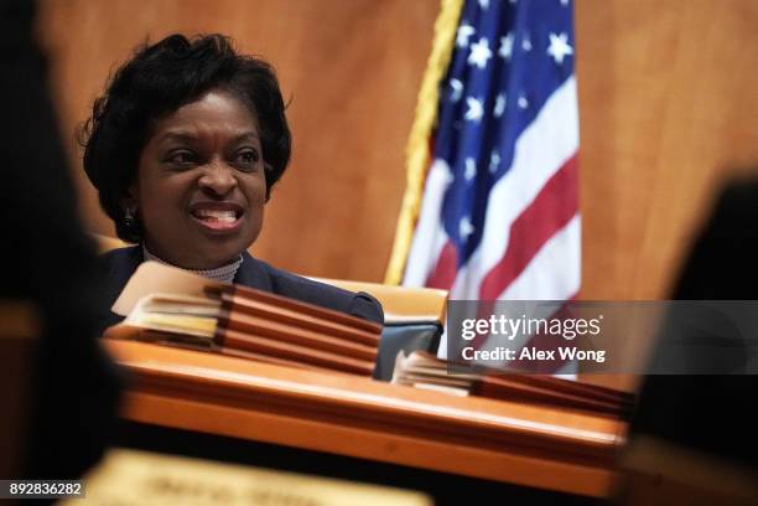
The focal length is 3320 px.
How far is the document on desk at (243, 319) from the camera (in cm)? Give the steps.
Edge pixels: (117, 298), (381, 338)
True span ≈ 22.6 cm
Apparent span = √((381 − 117)² + (338 − 298)²) = 267 px
Distance = focal length × true span ÷ apparent span = 3320 × 22.6 ÷ 267 = 281.0 cm
